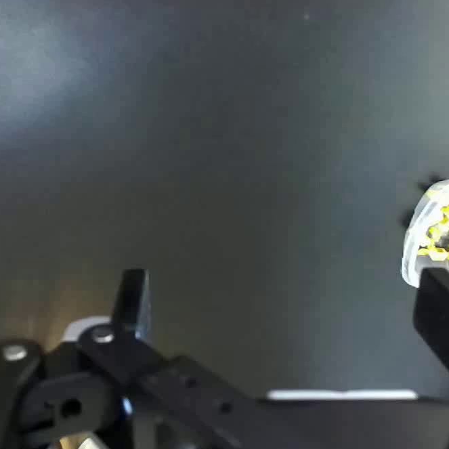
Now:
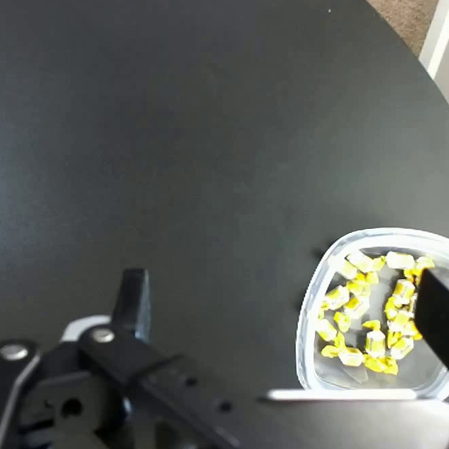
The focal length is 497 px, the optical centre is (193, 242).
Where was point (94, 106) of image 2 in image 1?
[265, 105]
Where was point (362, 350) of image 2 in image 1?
[447, 249]
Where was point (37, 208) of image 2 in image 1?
[223, 179]
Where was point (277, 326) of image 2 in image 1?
[386, 240]
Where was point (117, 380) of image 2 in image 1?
on the gripper
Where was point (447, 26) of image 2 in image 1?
out of view
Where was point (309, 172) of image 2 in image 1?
[423, 132]
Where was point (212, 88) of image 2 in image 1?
[353, 80]
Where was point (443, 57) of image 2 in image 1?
out of view
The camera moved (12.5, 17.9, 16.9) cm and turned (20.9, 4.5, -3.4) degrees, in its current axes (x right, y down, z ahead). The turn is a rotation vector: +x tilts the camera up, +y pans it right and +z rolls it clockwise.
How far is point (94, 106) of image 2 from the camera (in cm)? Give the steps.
In image 1: (265, 105)
Lens distortion: small
Without the rotation = (265, 105) rotated by (-20.9, -4.5, 3.4) degrees = (226, 293)
Disparity in y = 293 - 106 = 187 px
Pixels from centre = 293 - 242 = 51 px
Depth = (focal length × move down - pixels from centre × move ahead) / disparity = (497 × 17.9 - 51 × 16.9) / 187 = (8896.3 - 861.9) / 187 = 8034.4 / 187 = 43.0 cm
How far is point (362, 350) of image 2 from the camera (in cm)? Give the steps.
In image 1: (447, 249)
Lens distortion: small
Without the rotation = (447, 249) rotated by (-20.9, -4.5, 3.4) degrees = (411, 451)
Disparity in y = 451 - 350 = 101 px
Pixels from centre = 451 - 242 = 209 px
Depth = (focal length × move down - pixels from centre × move ahead) / disparity = (497 × 17.9 - 209 × 16.9) / 101 = (8896.3 - 3532.1) / 101 = 5364.2 / 101 = 53.1 cm
